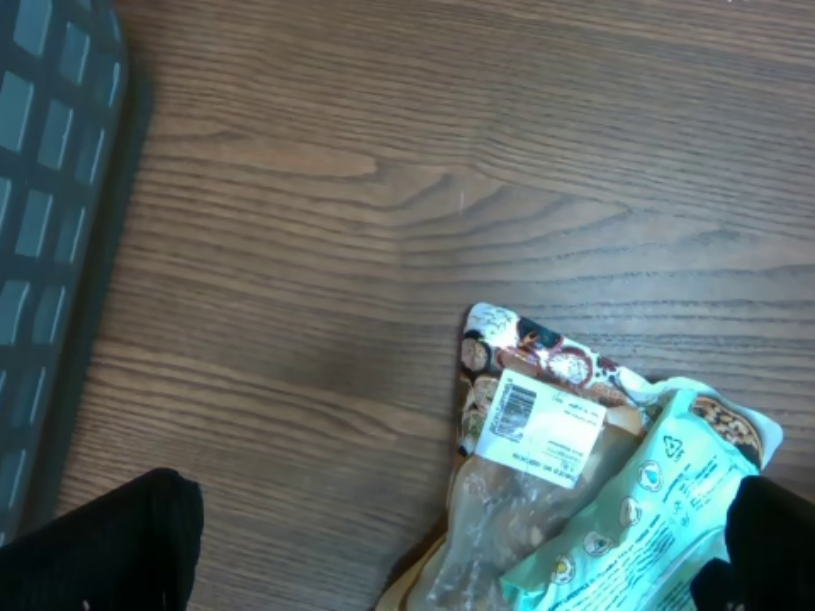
In camera terms, does the TCP go up or down to point at the mint-green packet located at (630, 550)? Answer in JSON. Answer: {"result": "down"}
What lateral correction lines the TCP up with the white barcode label located at (544, 423)? In metres, please. Roughly is fine. Answer in JSON. Count right as positive. Answer: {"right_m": 0.04}
Give me the side offset to the mint-green packet located at (630, 550), measured from the fingertips. In metres, please. Roughly is fine. Answer in JSON. Count right as positive. Answer: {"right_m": 0.07}
How far to go forward till I'm level with the mint-green packet located at (630, 550)? In metres, please. Roughly is fine. Answer in JSON. Answer: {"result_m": 0.08}
How far past the fingertips, in the pointing direction, is the white barcode label located at (544, 423)? In metres, please. Roughly is fine. Answer in JSON. Answer: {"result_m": 0.12}
